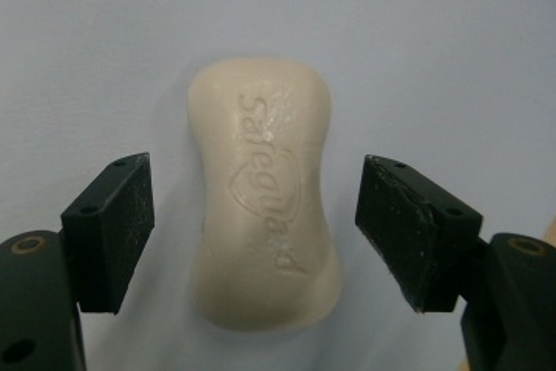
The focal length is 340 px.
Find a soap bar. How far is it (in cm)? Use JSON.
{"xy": [264, 268], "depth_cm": 10.3}
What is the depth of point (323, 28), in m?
0.146
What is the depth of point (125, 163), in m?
0.096
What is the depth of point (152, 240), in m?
0.130
